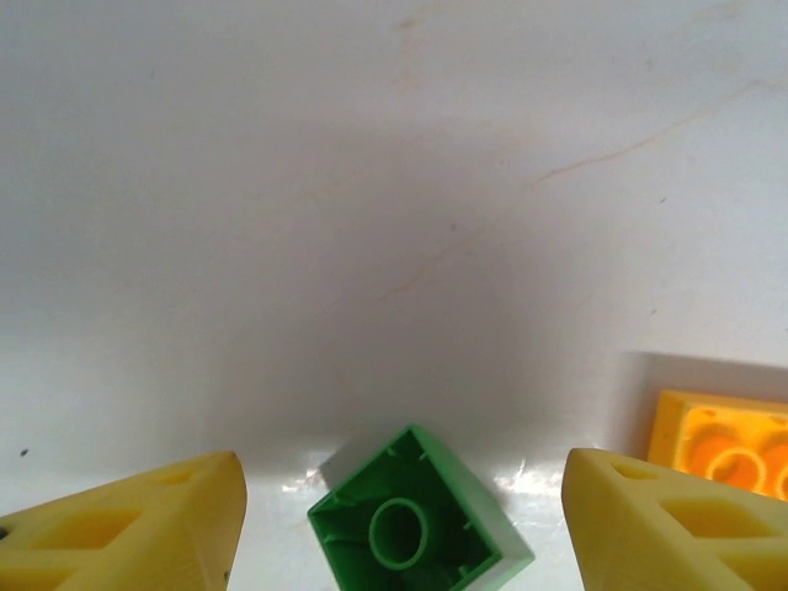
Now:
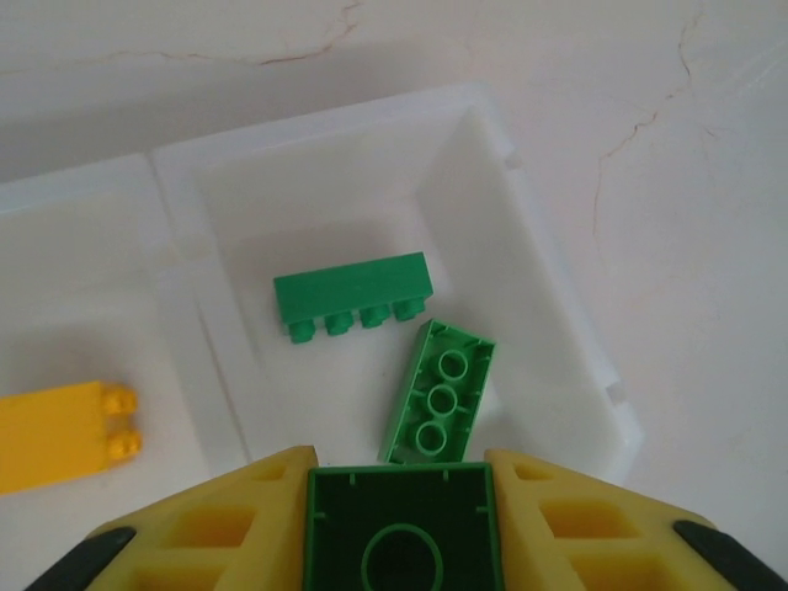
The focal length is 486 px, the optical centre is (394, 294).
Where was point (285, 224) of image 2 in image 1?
out of view
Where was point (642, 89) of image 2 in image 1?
out of view
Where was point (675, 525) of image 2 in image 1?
on the gripper
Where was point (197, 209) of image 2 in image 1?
out of view
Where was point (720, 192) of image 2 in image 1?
out of view
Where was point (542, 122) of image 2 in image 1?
out of view
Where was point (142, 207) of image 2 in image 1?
out of view
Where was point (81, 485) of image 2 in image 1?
out of view
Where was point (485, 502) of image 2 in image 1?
on the gripper
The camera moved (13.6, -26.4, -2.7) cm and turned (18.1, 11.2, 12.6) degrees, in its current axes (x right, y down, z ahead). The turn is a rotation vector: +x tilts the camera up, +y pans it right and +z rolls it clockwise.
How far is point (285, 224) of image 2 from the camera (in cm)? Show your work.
Same point in image 1: out of view, so can't triangulate
Depth ≈ 22.6 cm
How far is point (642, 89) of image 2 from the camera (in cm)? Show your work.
Same point in image 1: out of view, so can't triangulate
Depth ≈ 30.5 cm
